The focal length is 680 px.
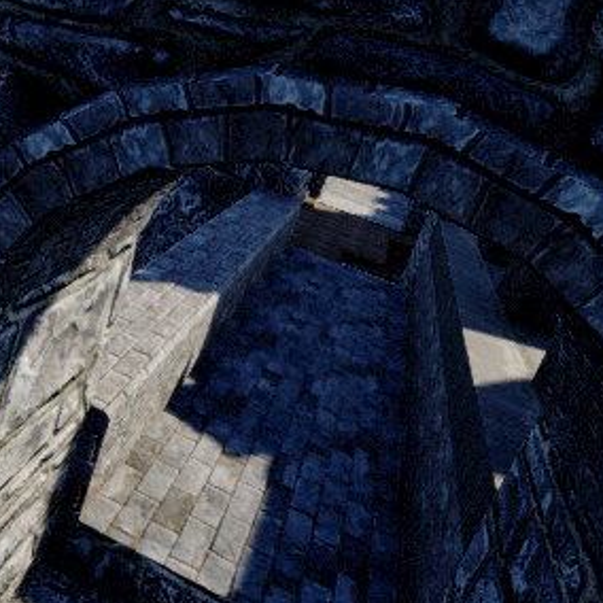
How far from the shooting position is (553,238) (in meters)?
2.22

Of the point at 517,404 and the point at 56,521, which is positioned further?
the point at 517,404

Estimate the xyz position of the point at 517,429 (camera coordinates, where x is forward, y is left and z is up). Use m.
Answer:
(6.01, -1.65, -0.97)

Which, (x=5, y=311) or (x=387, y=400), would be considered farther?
(x=387, y=400)

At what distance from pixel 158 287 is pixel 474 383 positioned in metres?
3.38

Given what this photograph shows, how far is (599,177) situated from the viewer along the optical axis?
2240mm

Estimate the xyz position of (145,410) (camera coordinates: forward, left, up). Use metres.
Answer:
(6.40, 1.49, -1.00)

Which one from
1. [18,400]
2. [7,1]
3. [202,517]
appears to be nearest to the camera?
[7,1]

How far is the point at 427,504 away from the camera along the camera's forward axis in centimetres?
665

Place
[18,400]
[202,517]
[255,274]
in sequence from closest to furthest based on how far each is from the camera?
[18,400]
[202,517]
[255,274]

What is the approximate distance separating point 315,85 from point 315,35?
0.63 feet

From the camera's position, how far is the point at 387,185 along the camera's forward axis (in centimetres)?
224

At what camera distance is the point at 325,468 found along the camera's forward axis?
25.1 ft

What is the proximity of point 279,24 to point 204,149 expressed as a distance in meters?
0.49

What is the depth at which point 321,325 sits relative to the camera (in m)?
11.3

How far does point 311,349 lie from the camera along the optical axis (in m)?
10.3

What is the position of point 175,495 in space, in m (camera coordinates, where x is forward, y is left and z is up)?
(6.27, 1.17, -1.71)

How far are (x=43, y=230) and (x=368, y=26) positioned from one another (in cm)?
147

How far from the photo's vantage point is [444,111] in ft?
7.03

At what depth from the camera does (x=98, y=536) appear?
216 inches

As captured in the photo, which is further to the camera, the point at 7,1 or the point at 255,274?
the point at 255,274

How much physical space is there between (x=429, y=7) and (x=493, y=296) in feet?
26.0

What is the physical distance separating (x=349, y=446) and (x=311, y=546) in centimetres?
192
